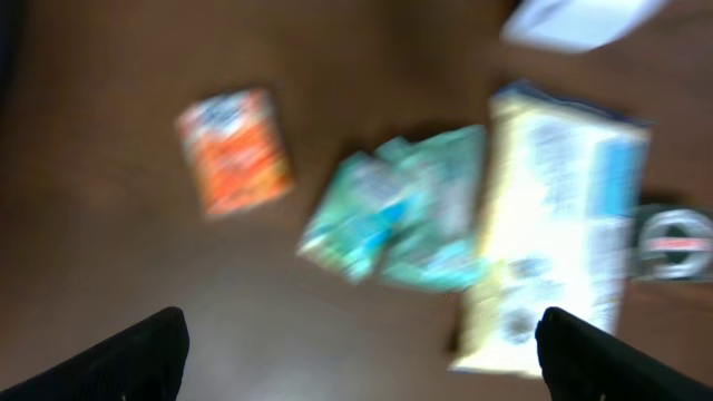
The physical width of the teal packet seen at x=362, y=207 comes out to 5.1 cm.
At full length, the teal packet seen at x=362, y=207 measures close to 9.1 cm.
